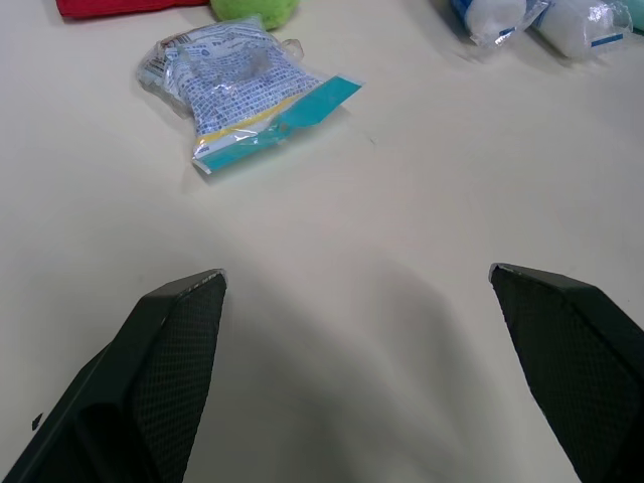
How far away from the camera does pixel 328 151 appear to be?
0.569ft

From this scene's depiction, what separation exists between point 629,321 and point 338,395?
7.3 centimetres

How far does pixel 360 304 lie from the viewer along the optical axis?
129 millimetres

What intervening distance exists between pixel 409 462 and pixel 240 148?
0.119m

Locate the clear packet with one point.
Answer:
(236,87)

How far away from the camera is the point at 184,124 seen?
0.560ft

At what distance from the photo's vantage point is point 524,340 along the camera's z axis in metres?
0.088

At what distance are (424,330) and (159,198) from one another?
10.4 centimetres

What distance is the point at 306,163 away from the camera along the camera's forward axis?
167 mm

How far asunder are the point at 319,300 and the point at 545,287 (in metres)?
0.068

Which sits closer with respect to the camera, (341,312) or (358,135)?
(341,312)

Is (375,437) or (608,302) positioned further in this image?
(375,437)

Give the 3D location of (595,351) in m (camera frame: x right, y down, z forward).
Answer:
(0.045, 0.018, 0.064)

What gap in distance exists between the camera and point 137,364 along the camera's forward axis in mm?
60

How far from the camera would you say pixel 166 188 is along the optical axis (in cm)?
14.8

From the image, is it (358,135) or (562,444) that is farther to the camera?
(358,135)

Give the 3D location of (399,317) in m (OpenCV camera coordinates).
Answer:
(0.025, 0.025, 0.128)

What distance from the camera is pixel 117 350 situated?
6.3 cm
